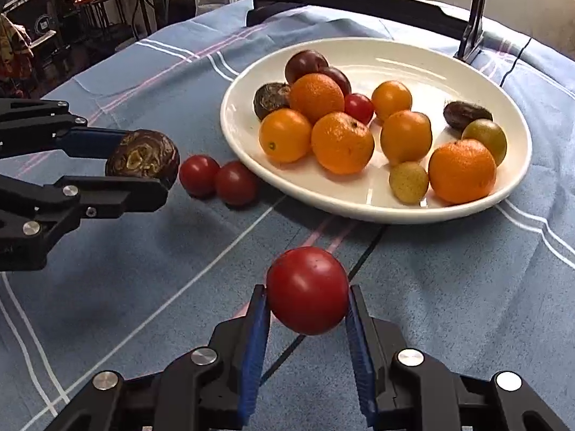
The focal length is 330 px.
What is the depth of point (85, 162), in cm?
26.0
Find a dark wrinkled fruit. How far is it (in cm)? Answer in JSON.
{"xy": [459, 113], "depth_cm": 23.7}
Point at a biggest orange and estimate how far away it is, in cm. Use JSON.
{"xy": [462, 169], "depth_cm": 18.4}
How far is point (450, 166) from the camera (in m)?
0.189
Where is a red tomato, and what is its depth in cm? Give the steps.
Position in the image: (307, 283)
Edge pixels: (307, 247), (307, 334)
Apparent size = 334 - 247 = 87 px
True size ≈ 3.1 cm
Depth = focal length * true size / apparent size = 330 * 3.1 / 87 = 11.8 cm
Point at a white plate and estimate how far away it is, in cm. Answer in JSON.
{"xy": [438, 79], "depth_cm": 30.6}
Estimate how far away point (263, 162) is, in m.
0.232
